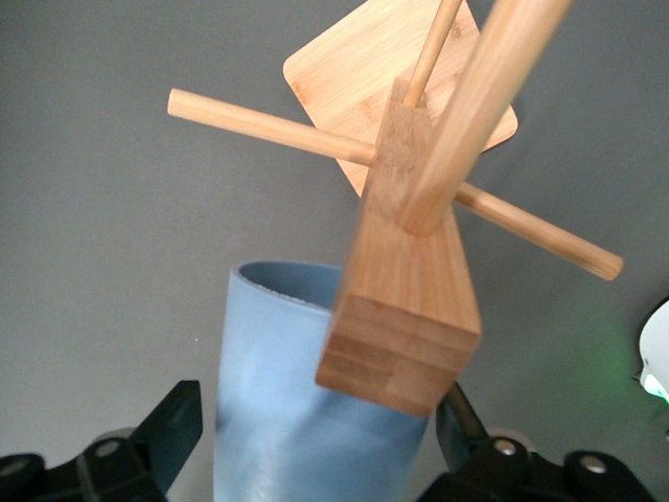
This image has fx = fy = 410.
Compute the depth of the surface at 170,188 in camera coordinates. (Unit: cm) Looks like 45.2 centimetres.
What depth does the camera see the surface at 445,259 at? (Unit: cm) Its depth is about 9.2 centimetres.
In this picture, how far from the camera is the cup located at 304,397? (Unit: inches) Somewhere near 4.3 inches.
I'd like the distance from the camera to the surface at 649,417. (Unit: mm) 506 millimetres or so.
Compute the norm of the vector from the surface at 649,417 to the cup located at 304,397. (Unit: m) About 0.590 metres.
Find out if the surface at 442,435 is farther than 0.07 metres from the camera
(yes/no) Yes.
